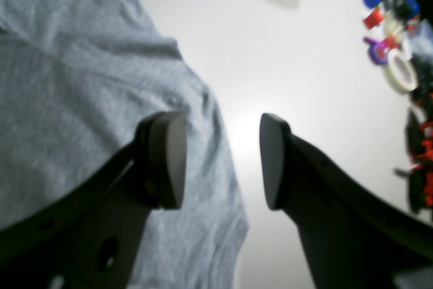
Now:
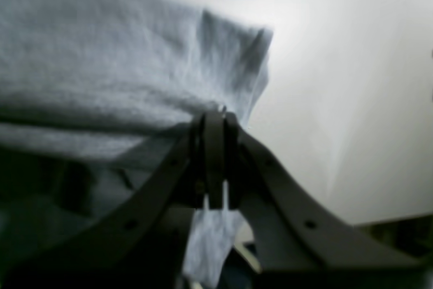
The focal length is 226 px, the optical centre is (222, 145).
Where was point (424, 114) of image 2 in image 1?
hidden
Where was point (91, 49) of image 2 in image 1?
hidden
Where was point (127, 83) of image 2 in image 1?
hidden
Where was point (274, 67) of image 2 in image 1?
[255, 215]
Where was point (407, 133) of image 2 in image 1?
hidden
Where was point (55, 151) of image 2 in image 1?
out of view
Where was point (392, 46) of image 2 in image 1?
[356, 173]
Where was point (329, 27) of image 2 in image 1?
hidden
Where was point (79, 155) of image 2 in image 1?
out of view
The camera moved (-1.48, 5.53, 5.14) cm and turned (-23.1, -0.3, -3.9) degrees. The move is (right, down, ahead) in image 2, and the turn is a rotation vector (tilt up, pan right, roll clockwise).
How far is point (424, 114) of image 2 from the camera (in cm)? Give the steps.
Match in image 1: hidden, so can't triangulate
Estimated depth ≈ 40.2 cm
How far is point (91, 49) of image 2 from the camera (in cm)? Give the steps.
Match in image 1: hidden, so can't triangulate
Estimated depth ≈ 14.1 cm
